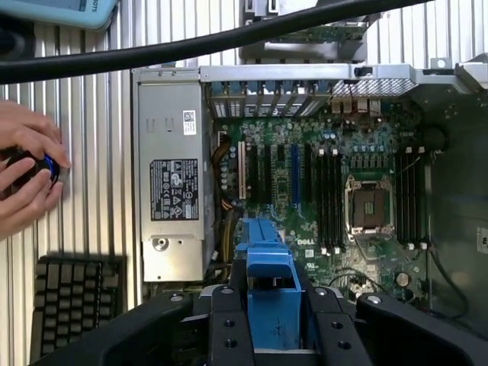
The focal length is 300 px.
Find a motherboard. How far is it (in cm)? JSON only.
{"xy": [335, 198], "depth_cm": 46.6}
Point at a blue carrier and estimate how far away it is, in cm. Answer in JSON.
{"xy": [271, 293], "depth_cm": 11.4}
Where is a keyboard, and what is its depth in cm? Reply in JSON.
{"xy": [72, 301], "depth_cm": 44.5}
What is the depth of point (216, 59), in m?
0.48
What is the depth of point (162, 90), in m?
0.32
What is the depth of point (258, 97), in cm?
36.5
